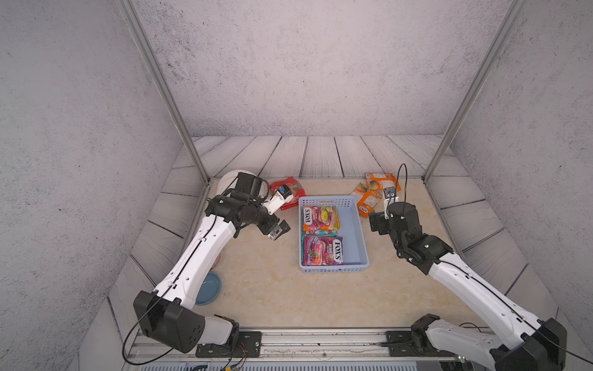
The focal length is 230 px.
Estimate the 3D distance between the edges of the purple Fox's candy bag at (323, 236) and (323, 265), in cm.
11.3
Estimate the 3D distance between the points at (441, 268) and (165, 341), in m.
0.560
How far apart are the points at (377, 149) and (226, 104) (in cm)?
71.8
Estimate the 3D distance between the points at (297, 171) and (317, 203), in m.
0.257
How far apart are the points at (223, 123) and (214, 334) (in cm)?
81.3
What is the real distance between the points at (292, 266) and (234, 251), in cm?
25.2
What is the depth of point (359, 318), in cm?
80.3
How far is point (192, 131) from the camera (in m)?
1.057
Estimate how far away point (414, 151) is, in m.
1.154
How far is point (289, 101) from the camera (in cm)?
95.4
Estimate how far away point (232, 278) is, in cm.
89.2
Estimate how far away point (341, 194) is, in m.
1.186
